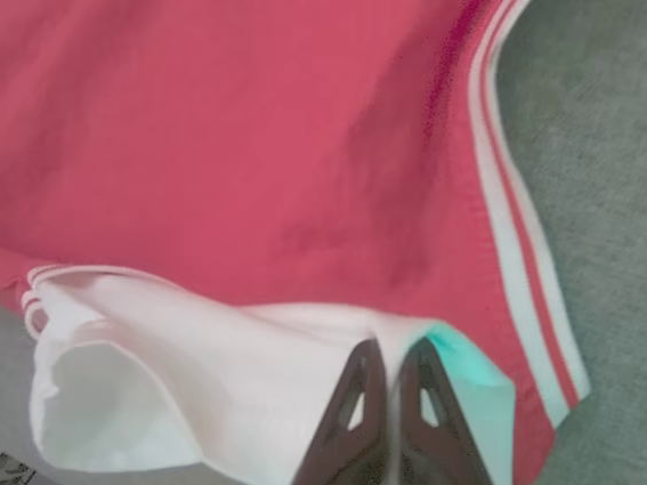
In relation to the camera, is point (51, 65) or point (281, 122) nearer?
point (281, 122)

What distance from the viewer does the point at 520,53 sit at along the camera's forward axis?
149 mm

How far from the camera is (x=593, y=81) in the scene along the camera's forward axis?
143 millimetres

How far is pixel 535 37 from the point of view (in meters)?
0.147

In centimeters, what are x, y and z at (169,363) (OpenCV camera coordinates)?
(-3.9, 3.1, 14.7)

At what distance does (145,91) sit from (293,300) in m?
0.090

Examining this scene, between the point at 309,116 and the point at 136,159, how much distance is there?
0.075m

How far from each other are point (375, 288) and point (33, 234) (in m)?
0.152

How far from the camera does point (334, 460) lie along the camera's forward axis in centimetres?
7.4

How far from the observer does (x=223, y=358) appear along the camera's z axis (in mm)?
143

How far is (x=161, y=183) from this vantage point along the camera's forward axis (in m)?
0.213

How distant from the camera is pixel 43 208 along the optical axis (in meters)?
0.240

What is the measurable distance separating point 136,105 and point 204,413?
0.120 m

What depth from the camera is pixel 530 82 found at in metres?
0.149

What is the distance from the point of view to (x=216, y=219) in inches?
7.98

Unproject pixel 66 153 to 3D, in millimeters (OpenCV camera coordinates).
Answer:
(-97, -33, 230)

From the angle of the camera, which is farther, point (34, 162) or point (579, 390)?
point (34, 162)

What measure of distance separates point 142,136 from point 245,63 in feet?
0.167

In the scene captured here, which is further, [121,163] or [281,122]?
[121,163]

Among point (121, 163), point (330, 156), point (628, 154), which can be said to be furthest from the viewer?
point (121, 163)

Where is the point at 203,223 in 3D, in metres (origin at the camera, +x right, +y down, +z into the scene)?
(-0.042, -0.006, 0.206)

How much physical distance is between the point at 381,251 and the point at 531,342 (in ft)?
0.171

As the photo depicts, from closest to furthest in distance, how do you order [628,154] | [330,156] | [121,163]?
1. [628,154]
2. [330,156]
3. [121,163]
